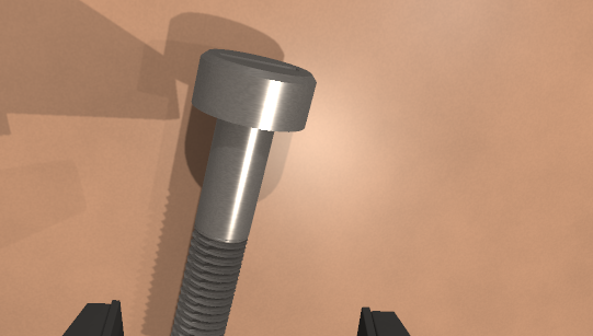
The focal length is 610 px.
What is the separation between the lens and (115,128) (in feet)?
0.542

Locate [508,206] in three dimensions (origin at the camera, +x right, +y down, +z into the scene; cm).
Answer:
(7.1, 1.3, 21.1)

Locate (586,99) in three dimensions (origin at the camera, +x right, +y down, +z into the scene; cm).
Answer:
(9.3, -2.2, 20.4)

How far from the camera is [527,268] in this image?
0.222m

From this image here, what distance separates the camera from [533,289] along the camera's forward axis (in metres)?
0.227

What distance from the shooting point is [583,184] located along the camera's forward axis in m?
0.216

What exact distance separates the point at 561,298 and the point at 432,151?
3.33 inches

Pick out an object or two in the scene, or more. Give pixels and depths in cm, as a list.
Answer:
- bolt [229,195]: 15.7 cm

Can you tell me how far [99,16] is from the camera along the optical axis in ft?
0.506

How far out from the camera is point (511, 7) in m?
0.186

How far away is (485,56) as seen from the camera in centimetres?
18.9

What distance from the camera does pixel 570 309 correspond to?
235 millimetres
